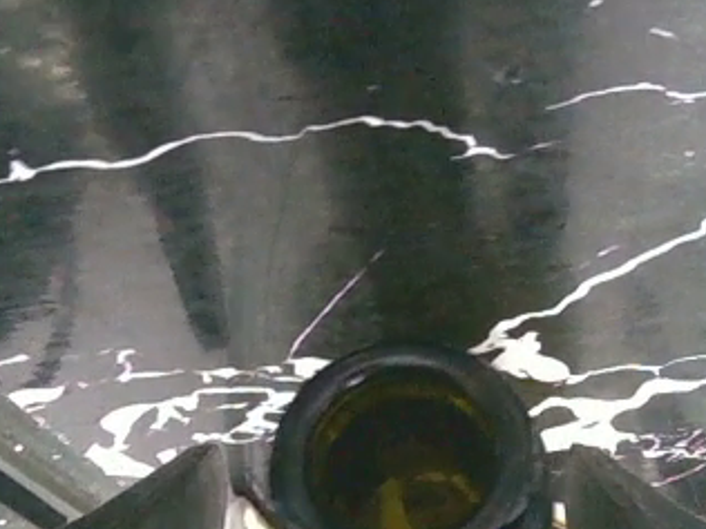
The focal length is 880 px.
- Of the two, point <199, 166> and point <608, 369>, which one is farther back?
- point <608, 369>
- Estimate the camera's range to point <108, 324>.
- roughly 13.5 cm
- How distant is point <199, 166> from point <108, 324>?
- roughly 3.9 cm
- What's the range from the camera to point <347, 237>?
- roughly 12.1 cm
- At what distance from the camera does point <577, 206> appear?
- roughly 11.8 cm
